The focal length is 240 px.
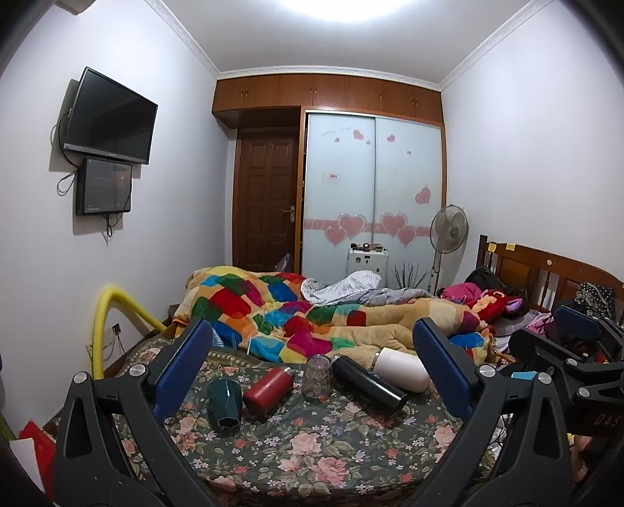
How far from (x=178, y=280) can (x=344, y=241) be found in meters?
1.634

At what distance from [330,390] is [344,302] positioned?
0.619 meters

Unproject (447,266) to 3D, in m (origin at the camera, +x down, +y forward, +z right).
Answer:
(0.157, 2.201, 1.394)

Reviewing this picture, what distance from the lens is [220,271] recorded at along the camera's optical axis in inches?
45.78

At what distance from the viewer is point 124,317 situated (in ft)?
3.737

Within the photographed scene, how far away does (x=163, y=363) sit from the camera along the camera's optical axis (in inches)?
2.97

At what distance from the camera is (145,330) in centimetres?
133.6

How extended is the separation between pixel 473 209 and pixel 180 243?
260.8cm

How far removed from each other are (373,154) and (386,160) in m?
0.142

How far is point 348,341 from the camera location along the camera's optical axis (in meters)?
0.848

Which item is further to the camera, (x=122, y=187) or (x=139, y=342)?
(x=139, y=342)

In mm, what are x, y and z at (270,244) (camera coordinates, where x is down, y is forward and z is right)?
(-85, 3032, -539)

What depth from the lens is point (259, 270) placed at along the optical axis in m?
3.092

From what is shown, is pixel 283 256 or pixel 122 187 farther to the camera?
pixel 283 256

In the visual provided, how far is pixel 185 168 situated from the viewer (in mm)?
1852

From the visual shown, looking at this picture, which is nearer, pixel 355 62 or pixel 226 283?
pixel 226 283

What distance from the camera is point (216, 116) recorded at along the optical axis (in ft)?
7.522

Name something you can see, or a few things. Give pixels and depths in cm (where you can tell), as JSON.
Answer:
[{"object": "inverted clear glass", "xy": [317, 377]}, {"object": "red flask", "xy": [268, 389], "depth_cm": 42.0}, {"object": "floral-cloth tabletop", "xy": [312, 441], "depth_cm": 33.8}, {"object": "faceted dark green cup", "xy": [224, 402], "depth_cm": 36.1}, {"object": "glossy black flask", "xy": [369, 384], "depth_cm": 43.0}, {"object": "white cylinder bottle", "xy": [402, 369], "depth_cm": 45.5}]
